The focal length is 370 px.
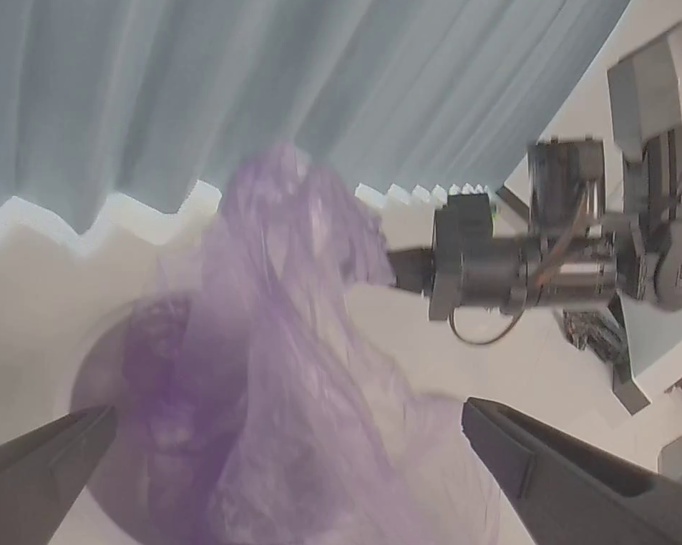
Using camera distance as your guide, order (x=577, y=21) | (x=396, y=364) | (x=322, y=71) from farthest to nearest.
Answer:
(x=577, y=21), (x=396, y=364), (x=322, y=71)

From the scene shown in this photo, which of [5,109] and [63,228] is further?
[63,228]

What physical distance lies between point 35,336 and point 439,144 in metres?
1.240

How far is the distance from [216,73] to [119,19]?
177 mm

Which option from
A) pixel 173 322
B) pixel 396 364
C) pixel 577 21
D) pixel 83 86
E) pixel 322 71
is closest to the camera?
pixel 173 322

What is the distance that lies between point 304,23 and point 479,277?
0.548m

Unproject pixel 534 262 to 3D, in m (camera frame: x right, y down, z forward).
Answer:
(0.135, -0.004, 0.246)

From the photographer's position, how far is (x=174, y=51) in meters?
0.436

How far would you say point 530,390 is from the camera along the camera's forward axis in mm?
971

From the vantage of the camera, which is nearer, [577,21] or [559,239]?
[559,239]

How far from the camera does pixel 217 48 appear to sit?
0.447m

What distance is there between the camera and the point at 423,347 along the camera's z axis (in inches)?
33.10

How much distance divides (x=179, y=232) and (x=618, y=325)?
5.199 ft

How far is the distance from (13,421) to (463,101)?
131.8 centimetres

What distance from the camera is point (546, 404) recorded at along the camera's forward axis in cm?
97.2

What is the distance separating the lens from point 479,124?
4.291 ft

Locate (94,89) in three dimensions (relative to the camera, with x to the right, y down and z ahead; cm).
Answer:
(-30.3, -22.4, 35.8)

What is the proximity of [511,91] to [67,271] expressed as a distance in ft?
4.959

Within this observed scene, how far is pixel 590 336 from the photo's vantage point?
52.50 inches

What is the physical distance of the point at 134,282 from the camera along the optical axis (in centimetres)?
54.8

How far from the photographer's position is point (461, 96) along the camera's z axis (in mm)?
1055

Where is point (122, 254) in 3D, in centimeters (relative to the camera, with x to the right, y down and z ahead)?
(-37.4, -2.5, 56.7)
